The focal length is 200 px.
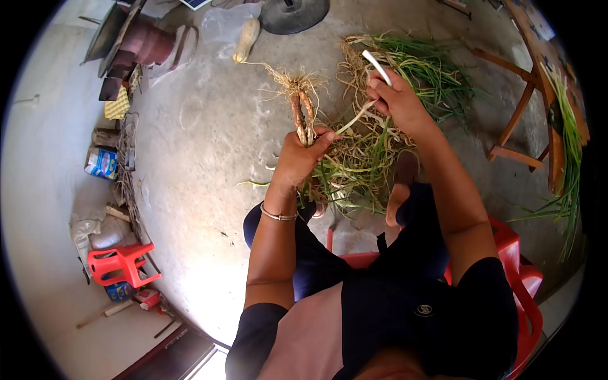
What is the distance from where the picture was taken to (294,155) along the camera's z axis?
0.283 m

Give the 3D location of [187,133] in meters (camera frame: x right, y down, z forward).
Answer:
(-0.687, -0.342, 1.025)

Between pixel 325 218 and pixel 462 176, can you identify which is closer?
pixel 462 176

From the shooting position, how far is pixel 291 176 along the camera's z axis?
0.288 meters

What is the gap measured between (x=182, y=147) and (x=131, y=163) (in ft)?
2.620

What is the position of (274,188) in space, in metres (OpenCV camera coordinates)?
(-0.038, -0.001, 0.301)

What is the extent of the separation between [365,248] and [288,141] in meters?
0.685

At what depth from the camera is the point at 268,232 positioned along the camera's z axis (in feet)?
1.044

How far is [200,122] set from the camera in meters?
0.980

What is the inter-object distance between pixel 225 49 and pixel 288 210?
111.1cm

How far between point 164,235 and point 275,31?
5.169 feet

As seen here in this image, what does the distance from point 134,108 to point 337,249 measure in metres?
2.092

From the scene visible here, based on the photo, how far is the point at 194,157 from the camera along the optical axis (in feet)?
3.363

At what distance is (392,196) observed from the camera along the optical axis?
2.280 feet

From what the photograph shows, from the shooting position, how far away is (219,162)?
0.965 m

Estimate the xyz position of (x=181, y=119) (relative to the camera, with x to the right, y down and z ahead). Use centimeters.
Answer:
(-75.4, -44.8, 102.7)

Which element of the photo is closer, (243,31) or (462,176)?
(462,176)

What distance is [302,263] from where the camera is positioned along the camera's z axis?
42.2 cm

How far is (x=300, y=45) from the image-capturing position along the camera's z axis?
75.9cm

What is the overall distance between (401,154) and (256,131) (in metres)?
0.650
